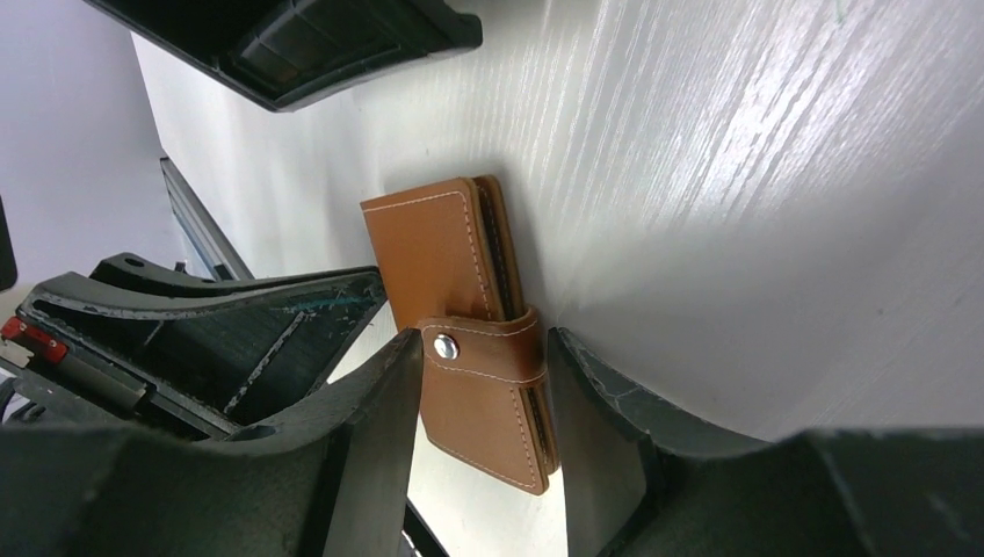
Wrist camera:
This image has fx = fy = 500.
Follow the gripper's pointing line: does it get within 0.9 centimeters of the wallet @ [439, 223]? Nope
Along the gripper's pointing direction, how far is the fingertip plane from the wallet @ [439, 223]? 3 centimeters
